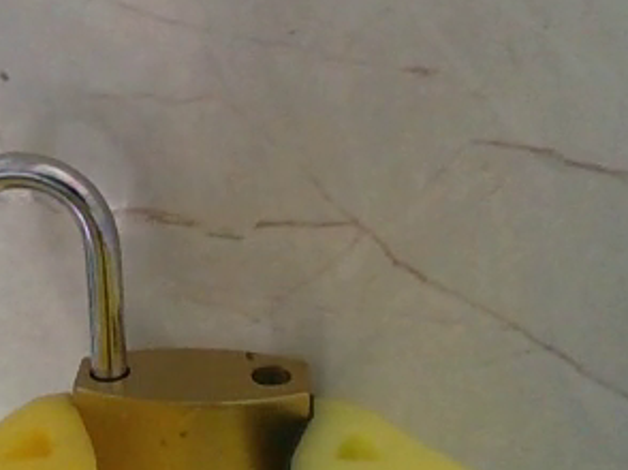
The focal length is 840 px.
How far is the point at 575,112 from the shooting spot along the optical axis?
79 mm

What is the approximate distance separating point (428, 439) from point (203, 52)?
0.164ft

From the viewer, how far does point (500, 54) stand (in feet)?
0.25

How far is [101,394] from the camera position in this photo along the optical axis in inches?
3.33

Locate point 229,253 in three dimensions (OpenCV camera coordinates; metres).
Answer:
(-0.009, 0.002, 0.092)

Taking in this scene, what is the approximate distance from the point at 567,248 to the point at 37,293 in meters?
0.06

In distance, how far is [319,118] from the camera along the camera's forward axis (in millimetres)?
83

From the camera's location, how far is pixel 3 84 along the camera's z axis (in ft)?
0.28

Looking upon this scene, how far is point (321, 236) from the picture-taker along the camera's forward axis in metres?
0.09

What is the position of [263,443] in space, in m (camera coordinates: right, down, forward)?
(-0.005, 0.020, 0.086)

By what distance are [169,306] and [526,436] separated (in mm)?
41

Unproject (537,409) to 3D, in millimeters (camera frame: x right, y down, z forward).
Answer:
(23, 18, 95)

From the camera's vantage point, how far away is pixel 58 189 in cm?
8.3

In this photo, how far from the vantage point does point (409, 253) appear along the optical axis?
8.9cm

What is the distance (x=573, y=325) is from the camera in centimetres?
9.0

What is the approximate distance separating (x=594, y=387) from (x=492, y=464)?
0.01 metres
